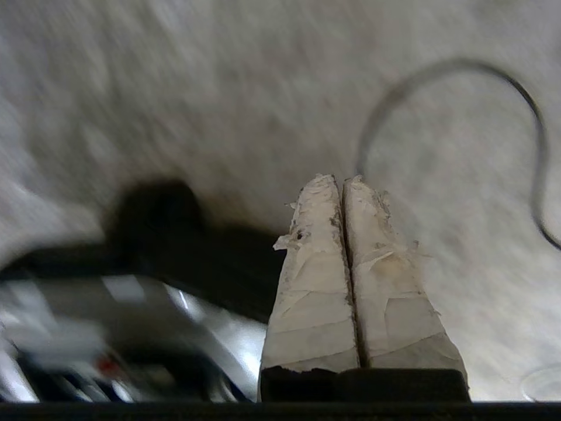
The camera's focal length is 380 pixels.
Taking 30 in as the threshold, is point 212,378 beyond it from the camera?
No.
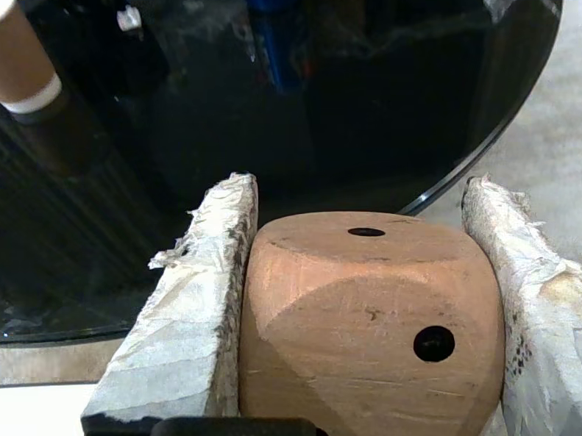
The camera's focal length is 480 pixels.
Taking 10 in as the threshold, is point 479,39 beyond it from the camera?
Yes.
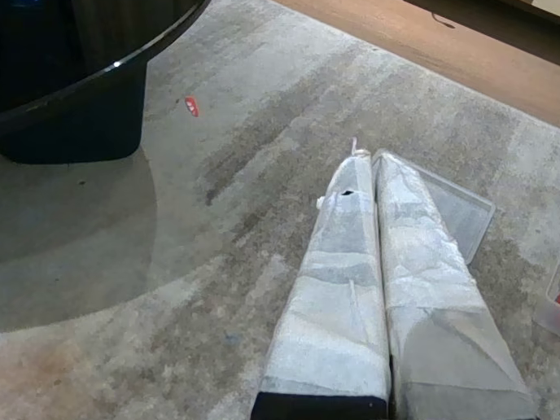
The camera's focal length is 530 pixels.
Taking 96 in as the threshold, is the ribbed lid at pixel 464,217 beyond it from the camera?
No.
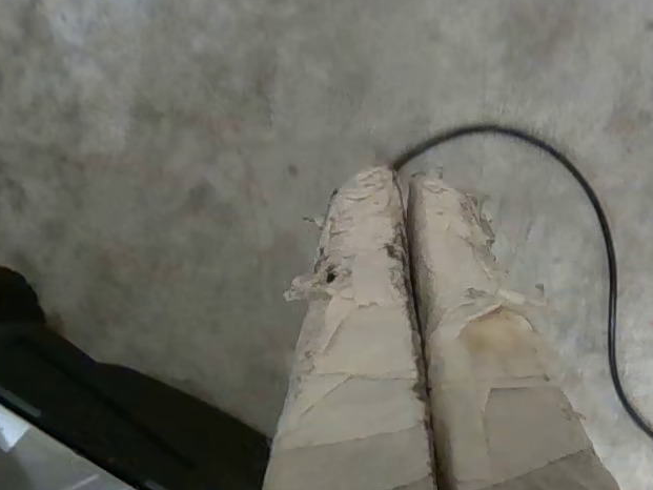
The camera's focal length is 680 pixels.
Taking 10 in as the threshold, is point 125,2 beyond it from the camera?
Yes.
